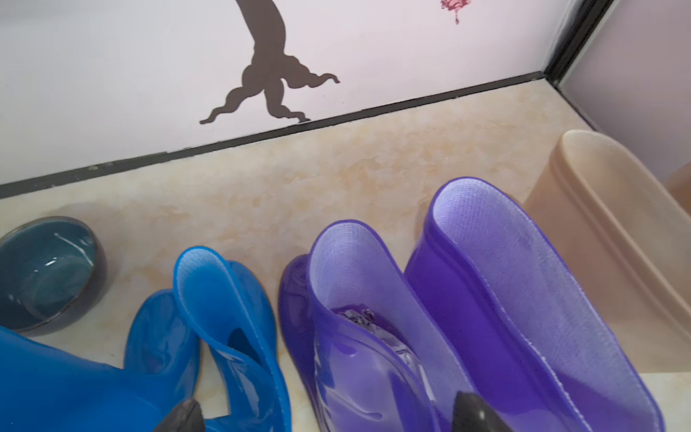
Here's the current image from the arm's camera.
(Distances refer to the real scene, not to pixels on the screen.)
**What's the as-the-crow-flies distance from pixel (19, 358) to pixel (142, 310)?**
roughly 20.1 centimeters

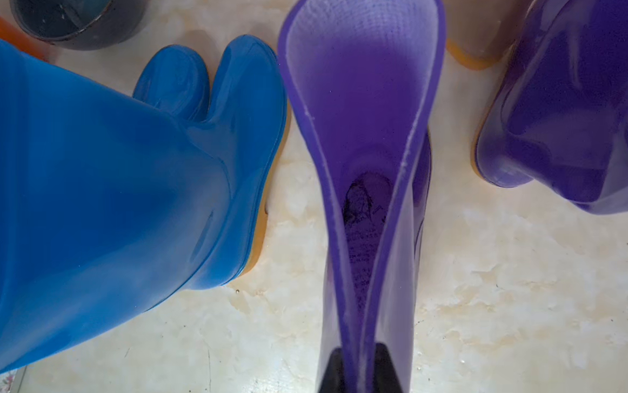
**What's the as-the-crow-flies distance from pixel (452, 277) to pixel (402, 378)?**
roughly 23.0 centimeters

